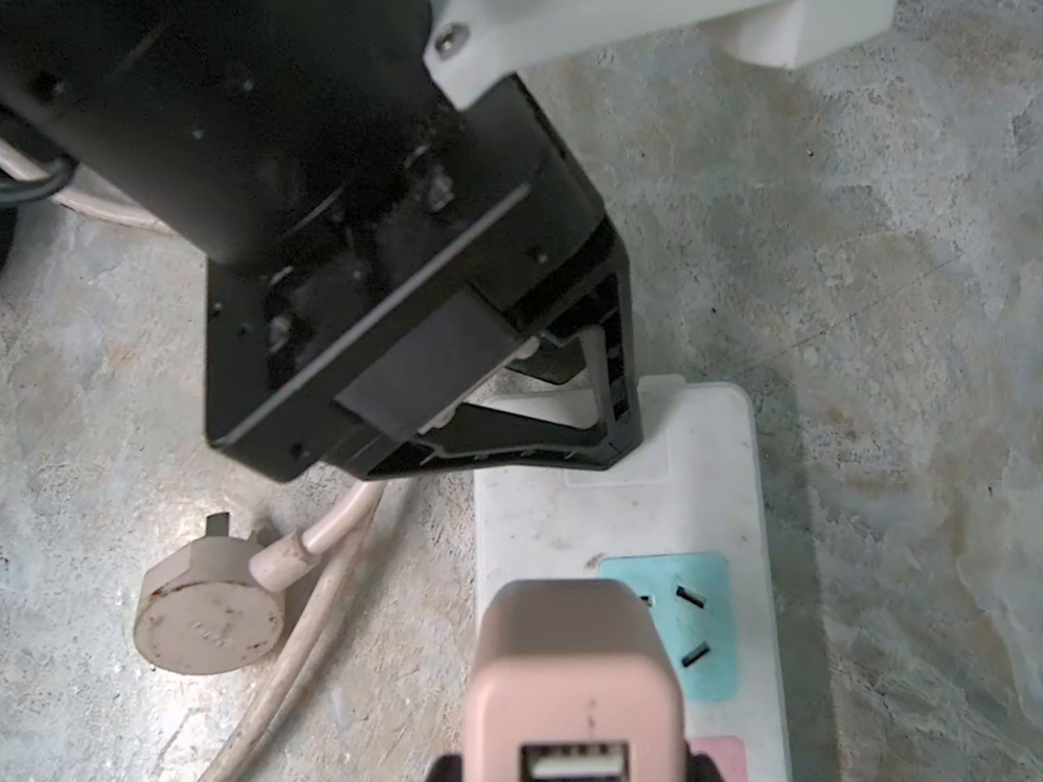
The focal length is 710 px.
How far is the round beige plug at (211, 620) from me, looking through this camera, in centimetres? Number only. 18.7
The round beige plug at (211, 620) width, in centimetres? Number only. 3.6
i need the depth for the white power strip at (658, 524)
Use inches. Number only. 7.4
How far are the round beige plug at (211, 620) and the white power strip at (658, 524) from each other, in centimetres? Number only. 12.1
